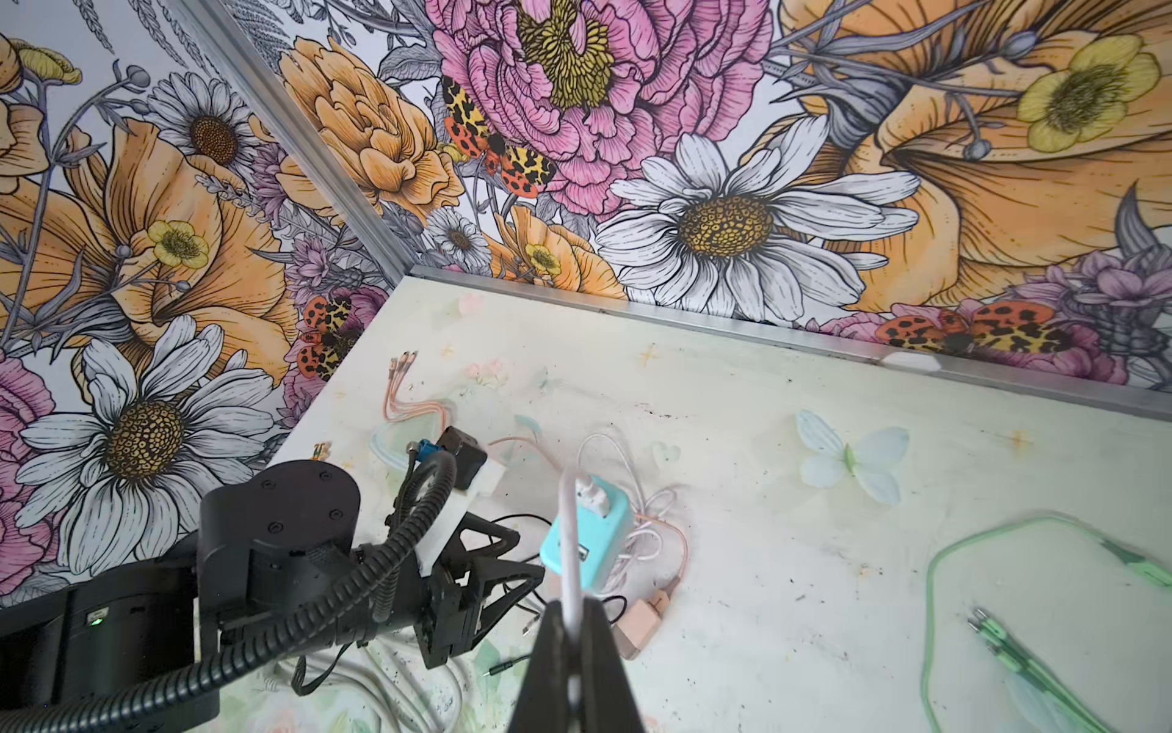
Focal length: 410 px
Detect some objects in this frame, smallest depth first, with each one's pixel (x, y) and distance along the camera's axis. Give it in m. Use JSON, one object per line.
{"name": "green cable", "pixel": [1011, 653], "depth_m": 0.321}
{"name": "white cable", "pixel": [657, 506], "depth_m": 0.459}
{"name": "pink cable", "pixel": [394, 411], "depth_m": 0.638}

